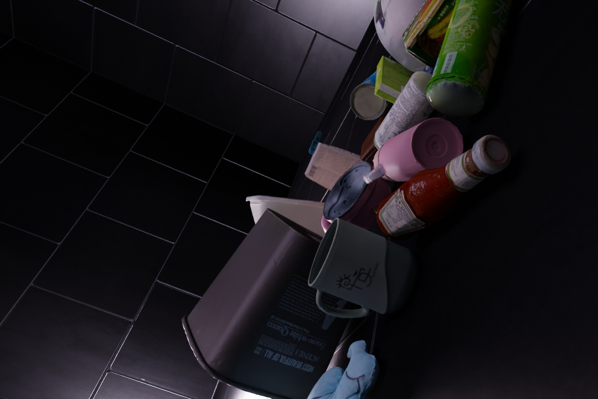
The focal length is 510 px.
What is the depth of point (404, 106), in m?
0.790
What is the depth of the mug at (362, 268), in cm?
59.0
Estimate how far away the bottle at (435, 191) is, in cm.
53.6
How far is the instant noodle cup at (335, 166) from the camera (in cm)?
106.9
